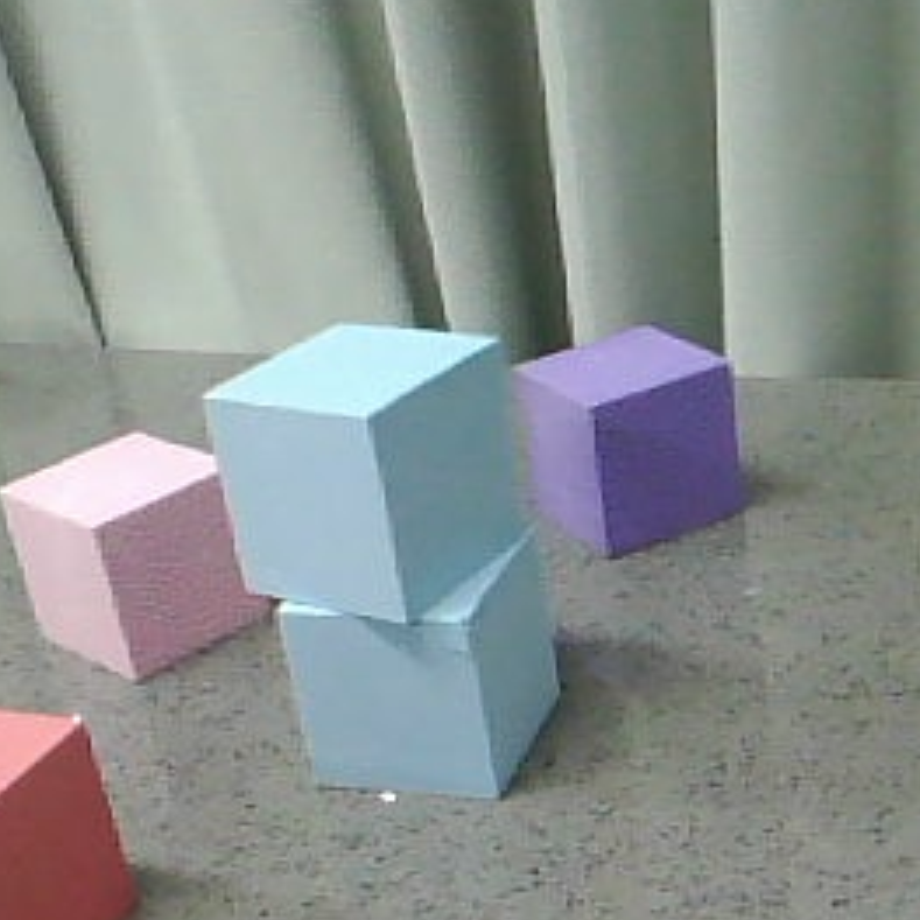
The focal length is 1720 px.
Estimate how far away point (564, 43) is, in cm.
74.9
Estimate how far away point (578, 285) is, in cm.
80.9
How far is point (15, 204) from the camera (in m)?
0.909
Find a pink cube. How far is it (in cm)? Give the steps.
Position in the image: (124, 540)
Opposite edges: (91, 448), (171, 661)
Apparent size = sqrt((171 - 91)^2 + (661 - 448)^2) = 228 px
True size ≈ 8.3 cm
Distance from the camera = focal length * true size / apparent size = 1720 * 8.3 / 228 = 62.6 cm
